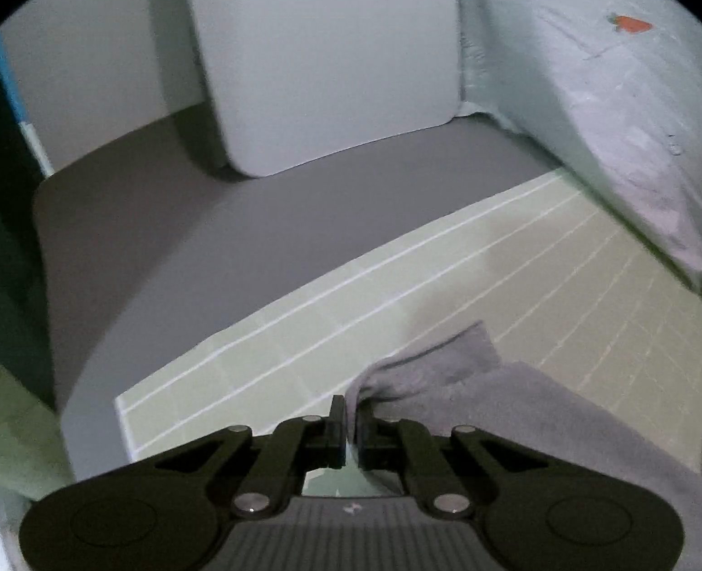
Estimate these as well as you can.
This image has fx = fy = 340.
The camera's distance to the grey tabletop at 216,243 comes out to 13.1 inches.
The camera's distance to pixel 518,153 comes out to 17.2 inches.
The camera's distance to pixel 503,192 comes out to 14.7 inches.
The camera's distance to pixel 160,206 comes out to 15.2 inches.
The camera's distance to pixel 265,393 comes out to 9.1 inches.
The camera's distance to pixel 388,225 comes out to 13.2 inches.
